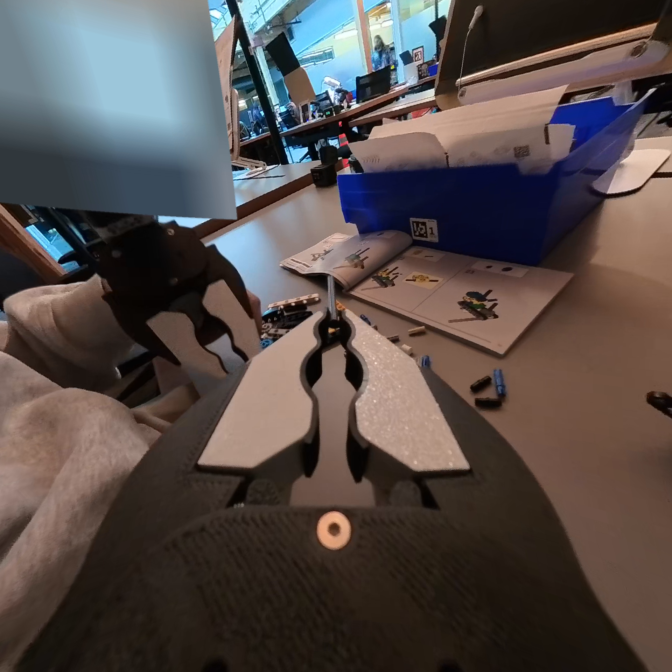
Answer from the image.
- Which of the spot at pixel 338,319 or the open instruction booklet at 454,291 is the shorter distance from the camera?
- The spot at pixel 338,319
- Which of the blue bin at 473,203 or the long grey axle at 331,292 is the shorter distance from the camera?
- The long grey axle
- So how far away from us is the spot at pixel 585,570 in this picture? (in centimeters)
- Approx. 12.5 centimeters
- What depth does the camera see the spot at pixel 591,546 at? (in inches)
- Approx. 5.1 inches
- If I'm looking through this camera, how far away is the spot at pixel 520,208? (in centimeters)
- Approx. 26.2 centimeters
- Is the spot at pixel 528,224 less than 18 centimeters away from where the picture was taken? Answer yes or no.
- No
